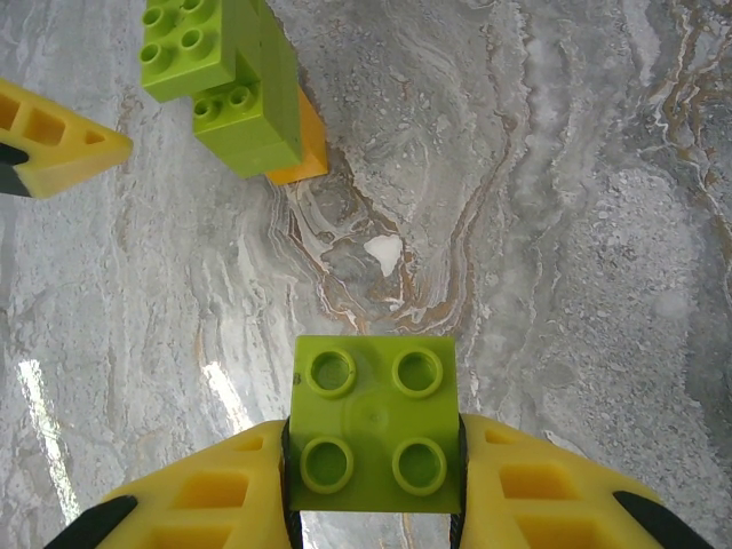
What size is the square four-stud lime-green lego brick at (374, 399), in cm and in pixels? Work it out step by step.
True span ≈ 3.1 cm
Opposite edges: (374, 336), (374, 510)
Apparent span = 510 - 336 = 174 px
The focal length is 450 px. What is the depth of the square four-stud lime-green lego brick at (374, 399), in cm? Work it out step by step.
Depth = focal length * true span / apparent span = 450 * 3.1 / 174 = 8.0 cm
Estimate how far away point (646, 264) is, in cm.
19.2
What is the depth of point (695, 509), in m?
0.165
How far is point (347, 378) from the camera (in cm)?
8.6
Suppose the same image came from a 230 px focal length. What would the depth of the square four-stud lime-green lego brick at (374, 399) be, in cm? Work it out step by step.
Depth = focal length * true span / apparent span = 230 * 3.1 / 174 = 4.1 cm
